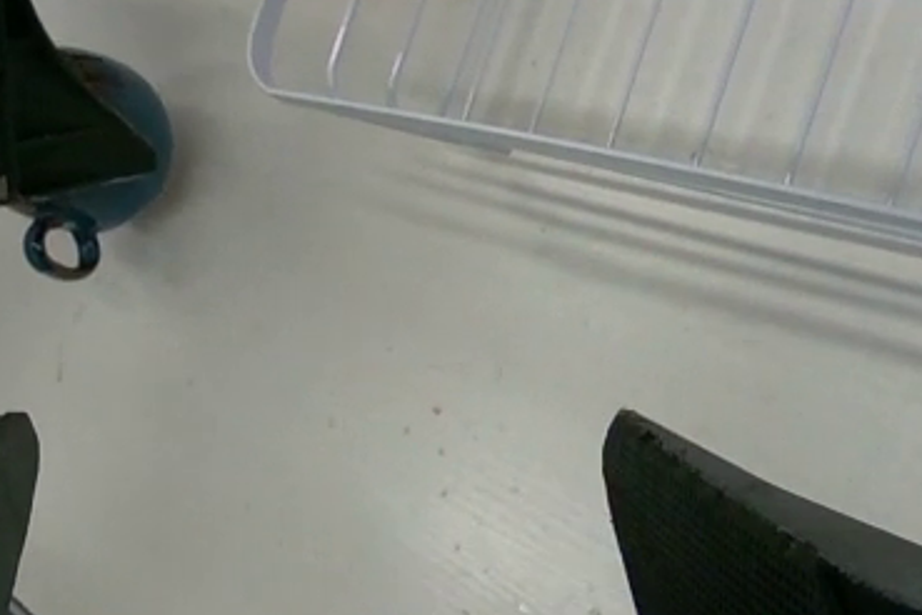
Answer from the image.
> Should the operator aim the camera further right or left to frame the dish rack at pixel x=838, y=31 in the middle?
right
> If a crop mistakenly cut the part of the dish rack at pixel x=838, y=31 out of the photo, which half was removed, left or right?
right
